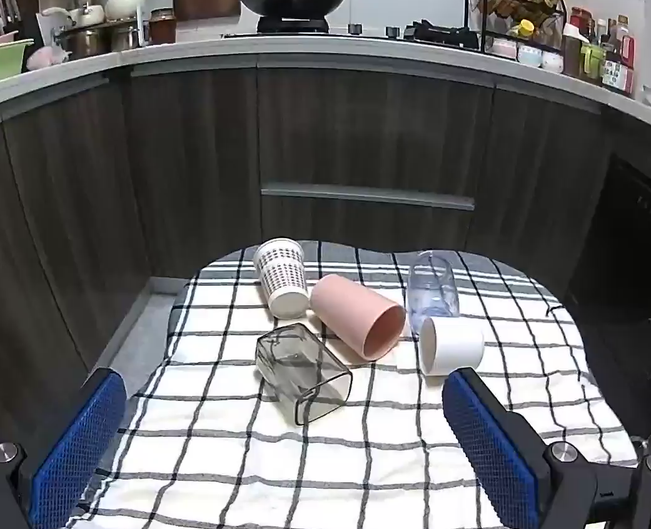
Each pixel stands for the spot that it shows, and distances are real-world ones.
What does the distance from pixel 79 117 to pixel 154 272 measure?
24.40 inches

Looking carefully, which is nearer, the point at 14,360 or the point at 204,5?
the point at 14,360

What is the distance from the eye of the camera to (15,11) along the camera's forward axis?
2.474ft

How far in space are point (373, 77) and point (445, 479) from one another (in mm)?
848

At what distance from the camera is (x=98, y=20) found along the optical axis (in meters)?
1.06

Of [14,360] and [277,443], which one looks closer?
[277,443]

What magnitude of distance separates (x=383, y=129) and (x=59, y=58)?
108.8 centimetres

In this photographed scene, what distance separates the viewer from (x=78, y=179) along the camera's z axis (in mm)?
752

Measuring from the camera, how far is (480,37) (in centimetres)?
108.1

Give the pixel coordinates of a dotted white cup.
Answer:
(281, 277)

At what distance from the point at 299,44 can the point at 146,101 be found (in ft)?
1.45

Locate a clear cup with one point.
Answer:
[431,284]

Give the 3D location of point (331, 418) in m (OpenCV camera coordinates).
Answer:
(0.008, 0.161, 0.381)

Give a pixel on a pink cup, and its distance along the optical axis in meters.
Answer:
(356,316), 0.435 meters

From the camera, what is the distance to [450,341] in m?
0.40

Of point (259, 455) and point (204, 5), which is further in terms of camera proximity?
point (204, 5)

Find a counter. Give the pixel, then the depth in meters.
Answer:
(226,52), 0.807 meters

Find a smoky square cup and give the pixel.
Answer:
(304, 375)

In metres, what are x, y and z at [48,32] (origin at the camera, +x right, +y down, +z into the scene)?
(-1.021, -0.893, 0.974)

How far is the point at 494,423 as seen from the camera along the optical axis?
0.276 feet

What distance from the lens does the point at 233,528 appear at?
0.876 feet

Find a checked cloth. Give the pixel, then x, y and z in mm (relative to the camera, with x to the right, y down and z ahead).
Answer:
(288,496), at (-28, 209, 300)

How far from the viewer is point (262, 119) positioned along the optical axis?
924 mm
